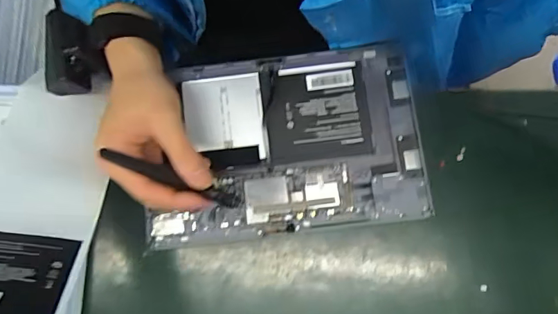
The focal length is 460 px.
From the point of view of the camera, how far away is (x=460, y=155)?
443mm

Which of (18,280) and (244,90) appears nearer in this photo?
(18,280)

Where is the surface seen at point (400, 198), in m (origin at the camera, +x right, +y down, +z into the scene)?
(0.109, 0.038, 0.409)

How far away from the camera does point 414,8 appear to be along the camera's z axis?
1.151ft

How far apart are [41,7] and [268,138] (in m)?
0.472

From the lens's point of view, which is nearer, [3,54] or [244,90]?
[244,90]

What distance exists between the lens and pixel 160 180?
0.345 metres

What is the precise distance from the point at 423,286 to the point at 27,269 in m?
0.329

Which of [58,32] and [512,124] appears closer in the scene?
[58,32]

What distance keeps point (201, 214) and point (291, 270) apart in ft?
0.328

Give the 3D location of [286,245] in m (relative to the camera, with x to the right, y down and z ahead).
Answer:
(0.007, 0.085, 0.434)

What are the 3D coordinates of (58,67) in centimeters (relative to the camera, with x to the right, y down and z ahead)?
(-18.7, -7.6, 38.6)

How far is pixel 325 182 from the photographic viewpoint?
1.359 ft

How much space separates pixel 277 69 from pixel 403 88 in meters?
0.120

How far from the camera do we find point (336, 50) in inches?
17.18

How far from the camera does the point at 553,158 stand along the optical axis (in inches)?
17.47

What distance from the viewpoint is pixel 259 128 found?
1.396ft

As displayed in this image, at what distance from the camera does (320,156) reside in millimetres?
419

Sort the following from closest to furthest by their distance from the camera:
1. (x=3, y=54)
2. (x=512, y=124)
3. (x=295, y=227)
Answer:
1. (x=295, y=227)
2. (x=512, y=124)
3. (x=3, y=54)

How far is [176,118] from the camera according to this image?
14.06 inches

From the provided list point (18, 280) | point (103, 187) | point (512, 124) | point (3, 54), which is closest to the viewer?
point (18, 280)

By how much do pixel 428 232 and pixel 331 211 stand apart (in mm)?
100

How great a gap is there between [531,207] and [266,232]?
25.9cm
